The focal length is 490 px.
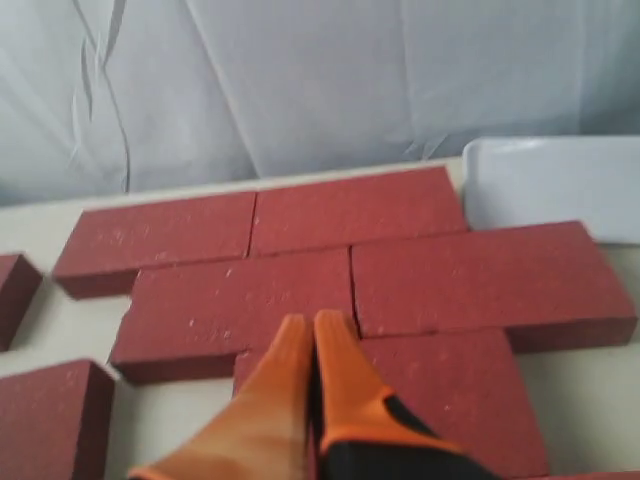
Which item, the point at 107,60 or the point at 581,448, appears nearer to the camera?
the point at 581,448

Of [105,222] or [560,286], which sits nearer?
[560,286]

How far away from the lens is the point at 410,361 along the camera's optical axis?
0.418 m

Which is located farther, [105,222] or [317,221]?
[105,222]

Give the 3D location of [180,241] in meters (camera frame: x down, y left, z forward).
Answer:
(0.027, 0.164, 0.588)

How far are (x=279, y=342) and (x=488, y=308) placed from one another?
383 millimetres

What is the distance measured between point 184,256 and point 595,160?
52.7 centimetres

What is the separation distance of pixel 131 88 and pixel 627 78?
2.169 feet

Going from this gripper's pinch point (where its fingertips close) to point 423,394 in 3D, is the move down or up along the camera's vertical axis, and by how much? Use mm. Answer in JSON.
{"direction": "down", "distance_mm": 108}

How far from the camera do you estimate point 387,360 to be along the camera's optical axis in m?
0.423

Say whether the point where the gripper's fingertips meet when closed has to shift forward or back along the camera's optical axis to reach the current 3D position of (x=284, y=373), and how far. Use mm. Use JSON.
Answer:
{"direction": "back", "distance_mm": 33}

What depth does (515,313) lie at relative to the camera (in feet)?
1.428

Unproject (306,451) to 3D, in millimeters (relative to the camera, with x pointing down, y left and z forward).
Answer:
(33, 2, 71)

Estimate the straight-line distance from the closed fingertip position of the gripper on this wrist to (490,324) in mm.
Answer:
351

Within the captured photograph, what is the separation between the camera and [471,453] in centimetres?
35.9

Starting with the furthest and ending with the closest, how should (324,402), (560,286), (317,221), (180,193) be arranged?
(180,193), (317,221), (560,286), (324,402)

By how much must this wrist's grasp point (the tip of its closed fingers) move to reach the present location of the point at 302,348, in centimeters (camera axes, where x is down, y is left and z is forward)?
(-0.7, 0.3, -2.3)

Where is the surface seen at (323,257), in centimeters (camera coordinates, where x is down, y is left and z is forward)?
(4.1, -0.6, 52.6)

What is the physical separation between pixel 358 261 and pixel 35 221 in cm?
54.1

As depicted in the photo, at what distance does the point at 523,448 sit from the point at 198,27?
0.572 meters

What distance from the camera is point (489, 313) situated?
440 mm

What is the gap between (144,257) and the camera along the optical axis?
22.77 inches

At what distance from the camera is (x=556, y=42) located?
2.019 ft

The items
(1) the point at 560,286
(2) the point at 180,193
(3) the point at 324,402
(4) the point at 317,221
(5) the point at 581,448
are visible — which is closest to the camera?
(3) the point at 324,402

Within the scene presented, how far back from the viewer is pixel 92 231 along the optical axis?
24.92 inches

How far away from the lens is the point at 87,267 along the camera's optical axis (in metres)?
0.581

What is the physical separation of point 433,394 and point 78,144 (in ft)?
2.111
